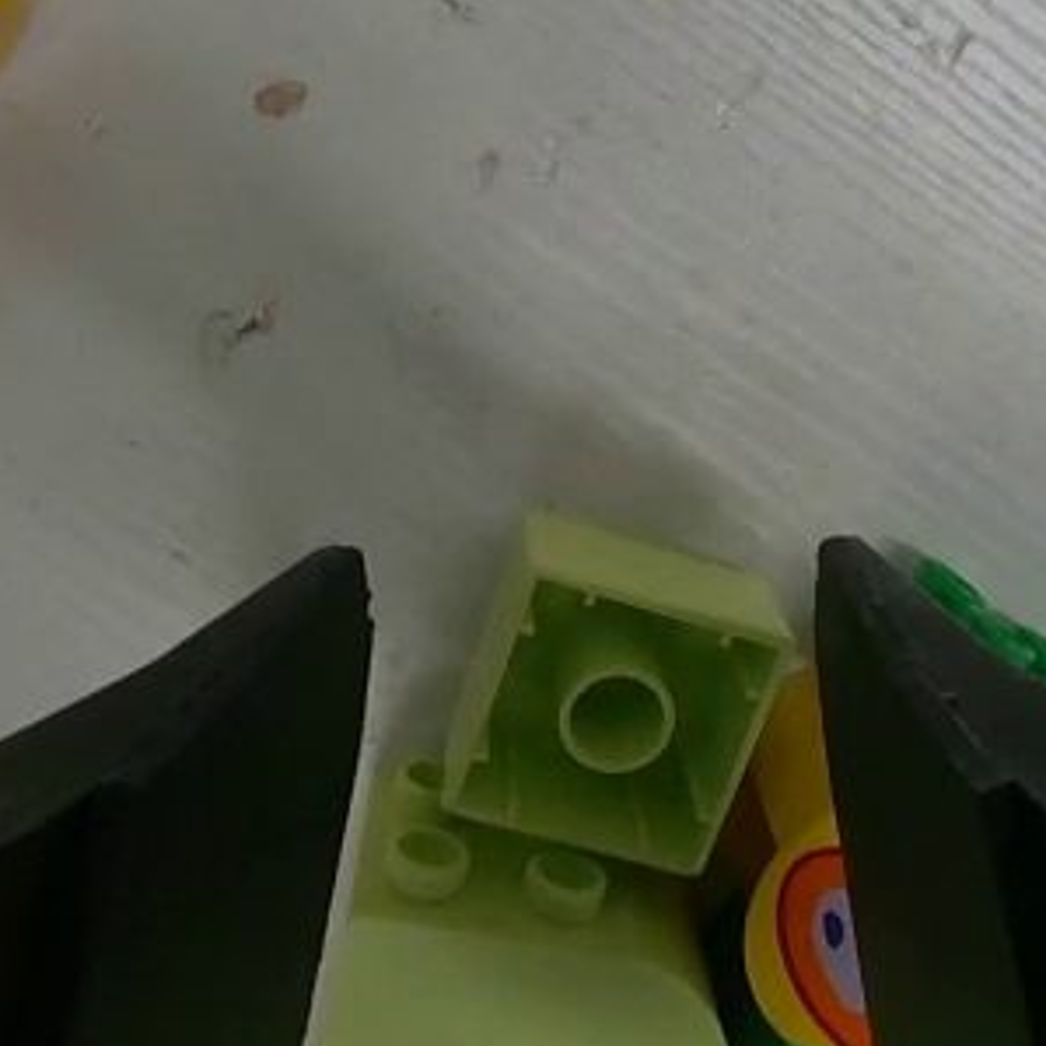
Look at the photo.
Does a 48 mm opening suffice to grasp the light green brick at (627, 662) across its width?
yes
